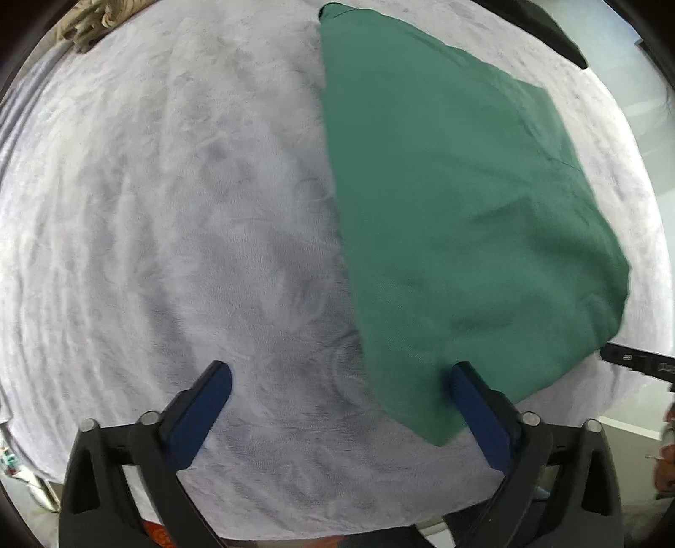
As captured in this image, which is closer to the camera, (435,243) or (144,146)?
(435,243)

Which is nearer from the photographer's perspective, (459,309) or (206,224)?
(459,309)

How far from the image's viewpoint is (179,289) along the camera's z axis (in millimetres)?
161

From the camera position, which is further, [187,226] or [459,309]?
[187,226]

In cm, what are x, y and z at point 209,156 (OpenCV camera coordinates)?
(-9.9, -9.8, 17.0)

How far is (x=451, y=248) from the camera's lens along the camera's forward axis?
5.06 inches

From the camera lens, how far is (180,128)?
171mm

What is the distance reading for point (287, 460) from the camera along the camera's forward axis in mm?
149

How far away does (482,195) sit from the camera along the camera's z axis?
0.129 m

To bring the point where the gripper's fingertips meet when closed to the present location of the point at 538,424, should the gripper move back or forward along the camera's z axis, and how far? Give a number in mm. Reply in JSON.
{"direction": "back", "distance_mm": 77}

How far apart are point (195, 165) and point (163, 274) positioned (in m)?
0.087

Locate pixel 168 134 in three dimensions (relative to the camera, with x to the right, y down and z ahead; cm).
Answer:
(-14.9, -13.2, 16.9)

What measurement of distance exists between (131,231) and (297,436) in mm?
207

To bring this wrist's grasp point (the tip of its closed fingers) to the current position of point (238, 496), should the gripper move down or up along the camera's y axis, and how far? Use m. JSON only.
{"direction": "down", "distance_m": 0.136}

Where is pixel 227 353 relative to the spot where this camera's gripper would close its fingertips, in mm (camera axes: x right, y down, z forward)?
(-70, 12, 25)

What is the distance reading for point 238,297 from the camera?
15.9 cm

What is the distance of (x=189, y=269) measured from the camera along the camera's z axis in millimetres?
161

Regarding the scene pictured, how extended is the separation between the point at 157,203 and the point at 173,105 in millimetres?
108

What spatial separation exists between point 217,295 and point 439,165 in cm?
16.0

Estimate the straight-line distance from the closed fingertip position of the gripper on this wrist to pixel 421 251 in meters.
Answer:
0.068

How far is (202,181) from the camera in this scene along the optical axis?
0.547 feet

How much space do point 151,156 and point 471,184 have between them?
0.835 feet

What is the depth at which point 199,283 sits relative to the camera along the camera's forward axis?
6.31 inches

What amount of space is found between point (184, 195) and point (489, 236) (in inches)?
8.21

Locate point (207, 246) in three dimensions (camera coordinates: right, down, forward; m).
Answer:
(-0.087, -0.024, 0.162)
